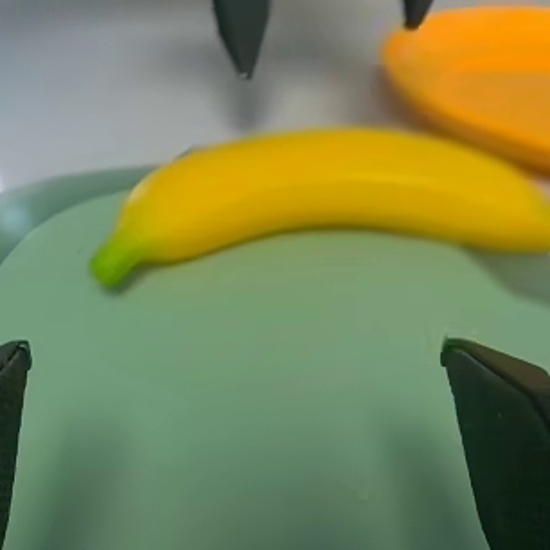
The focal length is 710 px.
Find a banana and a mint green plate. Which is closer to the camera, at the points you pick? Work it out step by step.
Banana: at (221, 196), depth ≈ 23.7 cm
Mint green plate: at (243, 480), depth ≈ 17.2 cm
Compare the depths: 17.2 < 23.7
Closer to the camera: mint green plate
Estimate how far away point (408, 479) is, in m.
0.173
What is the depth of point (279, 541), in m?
0.160
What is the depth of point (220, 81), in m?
0.377
